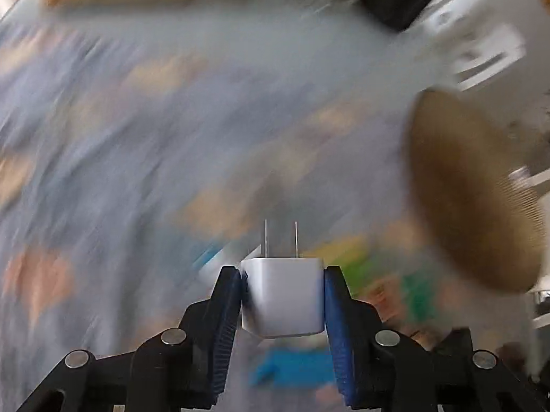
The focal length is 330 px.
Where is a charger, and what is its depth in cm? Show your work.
Location: (282, 297)
Endpoints: (246, 280), (323, 279)
Apparent span = sqrt((323 - 246)^2 + (280 - 279)^2) = 77 px
Physical span ≈ 2.7 cm
Depth = focal length * physical span / apparent span = 330 * 2.7 / 77 = 11.6 cm
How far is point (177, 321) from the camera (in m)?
0.20
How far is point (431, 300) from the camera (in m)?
0.29
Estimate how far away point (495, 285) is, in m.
0.26
